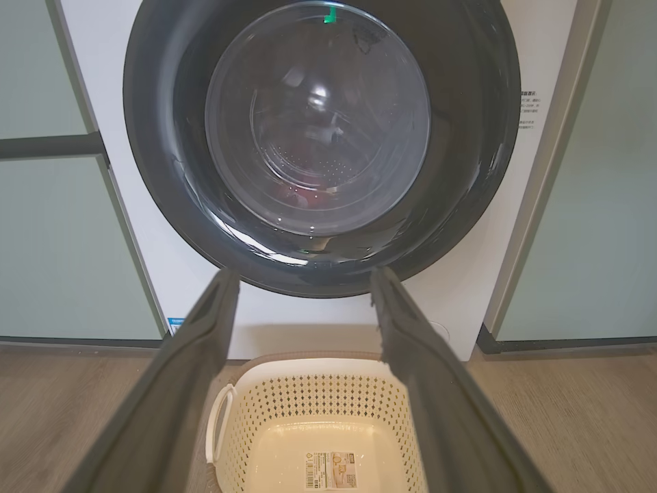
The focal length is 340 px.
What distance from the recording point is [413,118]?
1.394ft

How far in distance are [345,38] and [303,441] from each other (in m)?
0.612

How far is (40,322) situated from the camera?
66.3cm

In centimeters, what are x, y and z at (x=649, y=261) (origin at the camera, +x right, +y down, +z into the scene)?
(54.0, 2.5, 56.3)

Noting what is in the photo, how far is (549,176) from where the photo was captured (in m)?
0.476

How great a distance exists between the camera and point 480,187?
436mm

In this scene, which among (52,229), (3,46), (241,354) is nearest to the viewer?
(3,46)

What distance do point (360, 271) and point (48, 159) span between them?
0.489 metres

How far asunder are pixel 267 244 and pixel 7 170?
0.413 meters

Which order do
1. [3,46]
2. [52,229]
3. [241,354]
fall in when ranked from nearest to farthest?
[3,46], [52,229], [241,354]

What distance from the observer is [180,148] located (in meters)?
0.436

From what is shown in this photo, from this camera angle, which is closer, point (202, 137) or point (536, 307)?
point (202, 137)

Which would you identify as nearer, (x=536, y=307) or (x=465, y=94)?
(x=465, y=94)

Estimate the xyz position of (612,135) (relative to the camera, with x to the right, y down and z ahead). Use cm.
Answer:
(37.9, -14.9, 44.3)

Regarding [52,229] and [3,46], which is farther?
[52,229]

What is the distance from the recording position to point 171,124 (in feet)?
1.361

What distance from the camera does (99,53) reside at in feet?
1.237

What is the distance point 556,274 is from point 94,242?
0.780 meters

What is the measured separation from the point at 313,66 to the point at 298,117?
67 mm

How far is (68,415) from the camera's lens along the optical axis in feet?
2.110

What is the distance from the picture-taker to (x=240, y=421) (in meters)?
0.523

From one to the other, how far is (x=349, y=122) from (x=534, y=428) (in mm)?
613

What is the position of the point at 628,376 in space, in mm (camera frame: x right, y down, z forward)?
(612, 267, 686)
